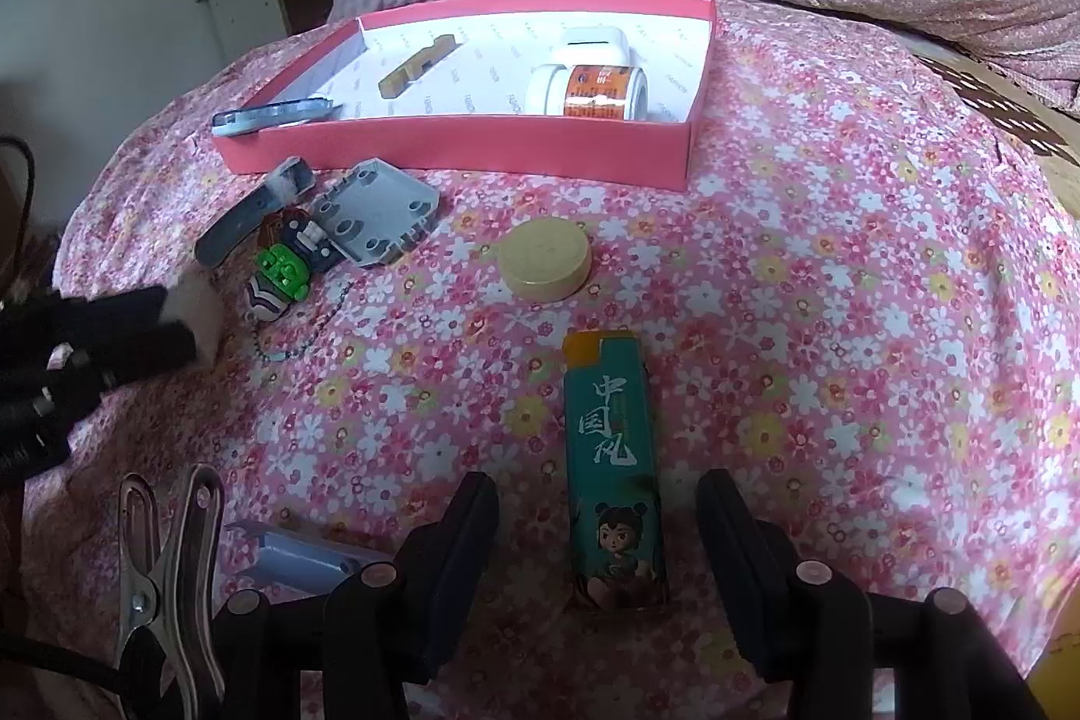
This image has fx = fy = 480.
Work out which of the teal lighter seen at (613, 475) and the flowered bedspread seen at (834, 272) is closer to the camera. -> the teal lighter
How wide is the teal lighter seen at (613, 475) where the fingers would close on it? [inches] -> 0.9in
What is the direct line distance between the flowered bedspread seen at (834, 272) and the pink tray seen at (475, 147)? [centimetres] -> 15.0cm
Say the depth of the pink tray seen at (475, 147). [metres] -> 0.182m
